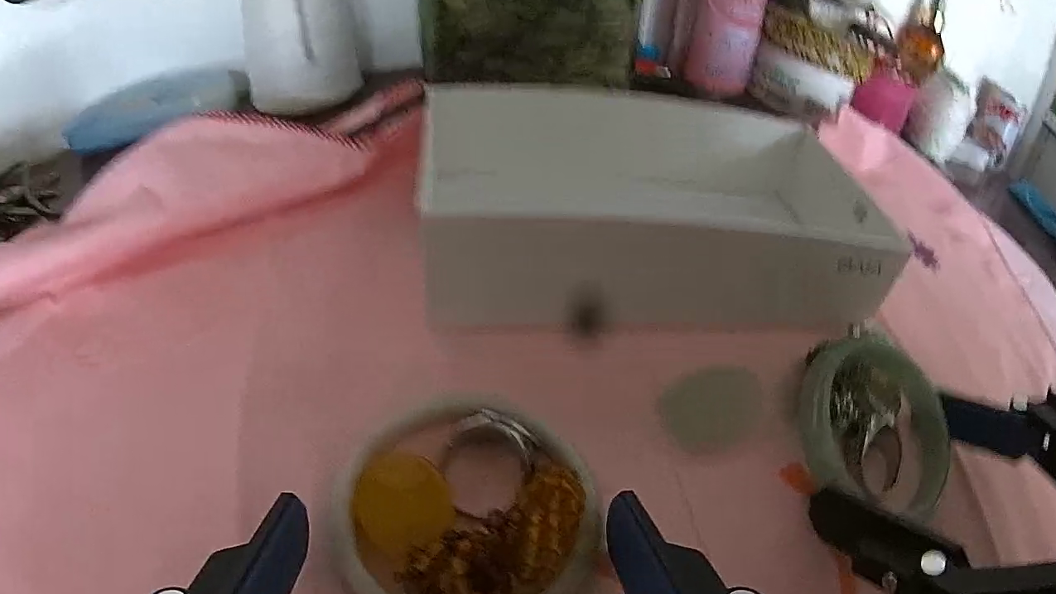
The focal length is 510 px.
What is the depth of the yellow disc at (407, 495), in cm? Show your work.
True size ≈ 2.4 cm
Endpoints: (364, 534), (437, 470)
Size in pixels = √((437 − 364)² + (534 − 470)²) = 97 px
Distance from the camera = focal length × true size / size in pixels = 510 × 2.4 / 97 = 12.6 cm
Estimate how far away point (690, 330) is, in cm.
16.4
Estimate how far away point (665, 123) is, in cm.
19.7
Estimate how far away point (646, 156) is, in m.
0.210
